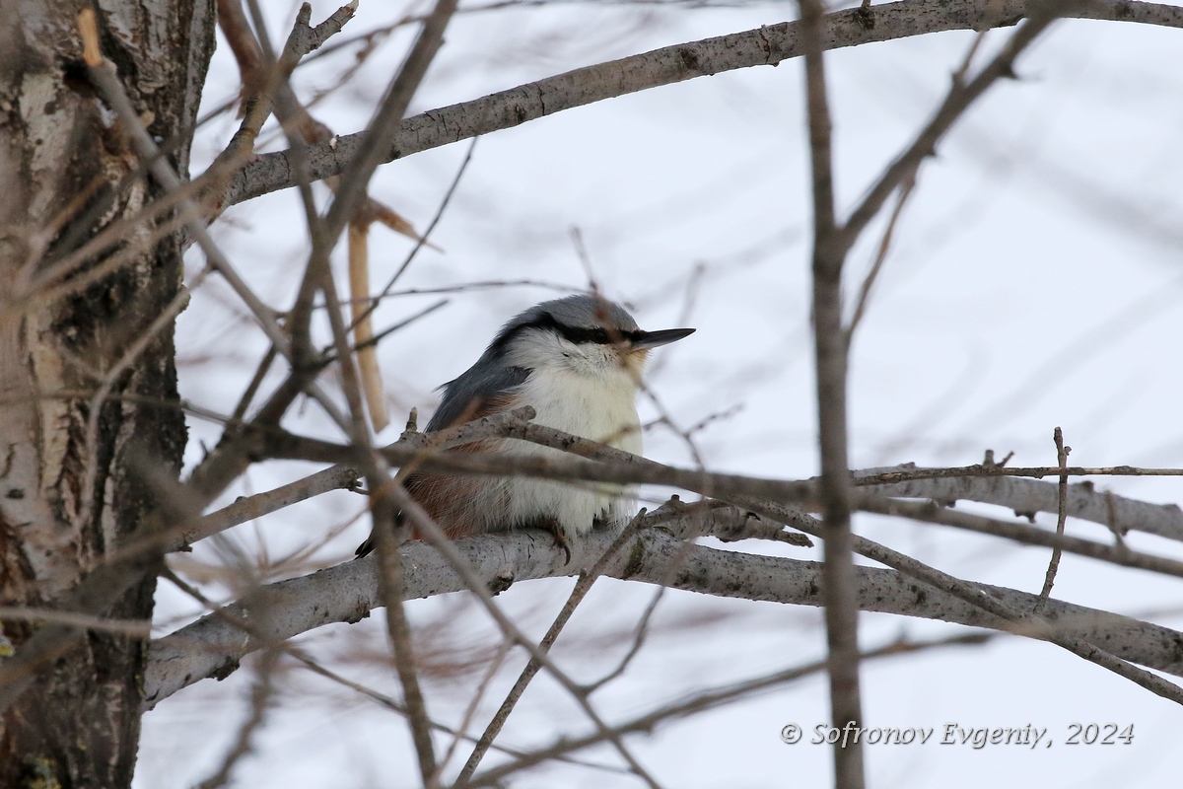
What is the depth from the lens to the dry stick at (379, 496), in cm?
352.2
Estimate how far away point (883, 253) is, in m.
3.808
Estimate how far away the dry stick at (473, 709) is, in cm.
419.8
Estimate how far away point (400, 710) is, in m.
4.443
